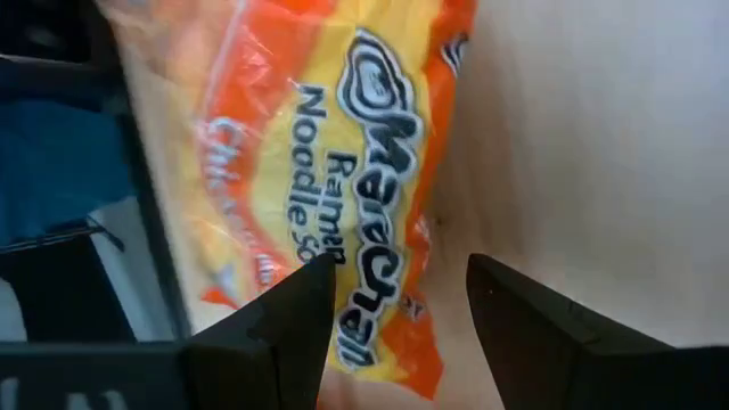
1. What distance separates the spot at pixel 362,106 from the camera in metres? Number only.
0.084
2. Say how far the spot at pixel 301,41 is from the spot at pixel 302,232. (Unit: metres) Number only.
0.049
3. How far would I have to move to get from the spot at pixel 291,237 to the spot at pixel 362,106 in a straight line in metres? Number only.
0.043
4. Estimate the camera's range to the spot at pixel 26,66. (Unit: metres) Number only.
0.156
